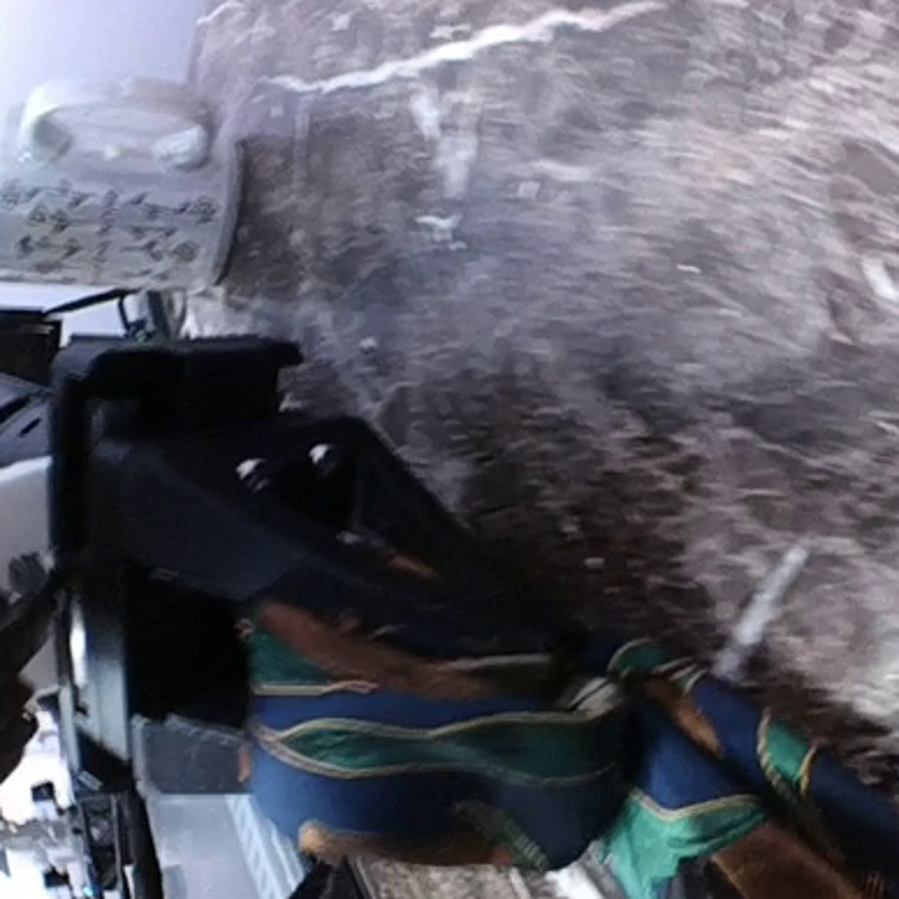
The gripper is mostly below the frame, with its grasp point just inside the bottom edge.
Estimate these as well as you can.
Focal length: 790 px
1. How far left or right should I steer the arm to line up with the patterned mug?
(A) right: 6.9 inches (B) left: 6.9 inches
(B)
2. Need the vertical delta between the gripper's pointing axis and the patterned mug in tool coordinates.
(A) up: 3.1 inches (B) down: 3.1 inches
(A)
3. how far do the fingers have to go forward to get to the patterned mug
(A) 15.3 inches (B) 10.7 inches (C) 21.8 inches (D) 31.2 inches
(B)
